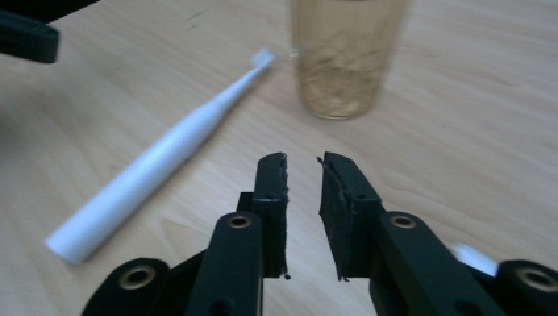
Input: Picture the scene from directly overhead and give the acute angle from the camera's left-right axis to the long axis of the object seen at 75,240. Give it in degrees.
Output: 59°
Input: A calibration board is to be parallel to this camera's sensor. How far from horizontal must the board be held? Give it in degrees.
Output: 36°
